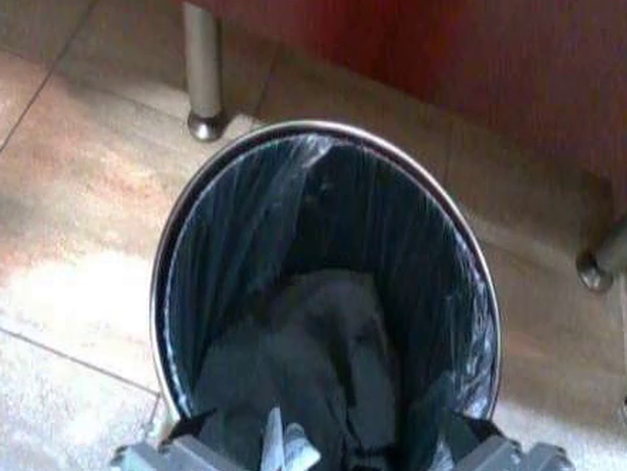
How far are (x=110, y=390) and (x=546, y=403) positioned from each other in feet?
1.739

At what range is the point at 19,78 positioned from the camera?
0.661 meters

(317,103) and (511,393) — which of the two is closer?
(511,393)

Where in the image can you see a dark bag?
[327, 276]

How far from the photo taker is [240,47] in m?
0.752

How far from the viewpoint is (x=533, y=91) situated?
0.465m

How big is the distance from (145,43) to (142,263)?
11.64 inches

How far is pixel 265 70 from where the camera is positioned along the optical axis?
2.431 feet

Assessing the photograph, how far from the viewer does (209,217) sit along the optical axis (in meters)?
0.337

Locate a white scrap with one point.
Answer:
(287, 444)

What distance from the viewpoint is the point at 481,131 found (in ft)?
2.493

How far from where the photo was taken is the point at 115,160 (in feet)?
2.070

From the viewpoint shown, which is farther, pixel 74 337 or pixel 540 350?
pixel 540 350

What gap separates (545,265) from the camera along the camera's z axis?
67.5cm

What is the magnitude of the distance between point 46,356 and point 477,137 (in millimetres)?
656

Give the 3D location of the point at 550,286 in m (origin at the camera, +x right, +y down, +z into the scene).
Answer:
(0.339, 0.056, 0.662)

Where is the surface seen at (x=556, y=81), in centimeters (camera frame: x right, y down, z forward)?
(23.4, -11.0, 45.4)

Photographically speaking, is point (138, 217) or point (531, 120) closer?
point (531, 120)

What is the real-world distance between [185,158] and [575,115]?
18.81 inches
